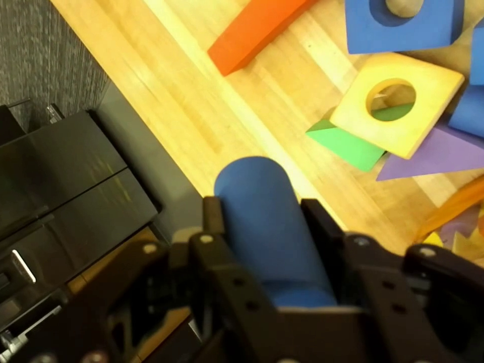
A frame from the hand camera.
Split the photo with one vertical cut so the holed yellow block near x=389, y=69 and the orange block near x=266, y=16 land in different parts: is the holed yellow block near x=389, y=69 in the left or right part?
Answer: right
Were the wrist camera rolled upside down about its lens axis, would the holed yellow block near x=389, y=69 show up to the left or right of the orange block near x=266, y=16?
Answer: left
